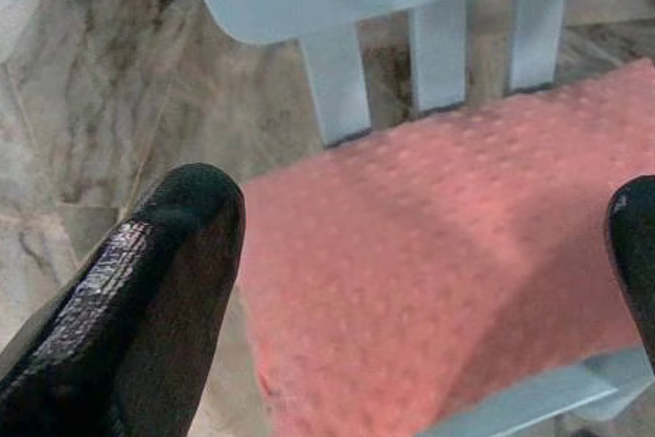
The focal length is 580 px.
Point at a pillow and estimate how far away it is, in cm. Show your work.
Position in the image: (480, 245)
Edges: (415, 122), (528, 375)
Size in pixels = sqrt((528 - 415)^2 + (375 - 122)^2) = 277 px
True size: about 21.5 cm
Depth = focal length * true size / size in pixels = 580 * 21.5 / 277 = 45.0 cm
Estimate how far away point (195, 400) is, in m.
0.085
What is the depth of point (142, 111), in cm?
92.3
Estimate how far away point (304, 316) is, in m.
0.418
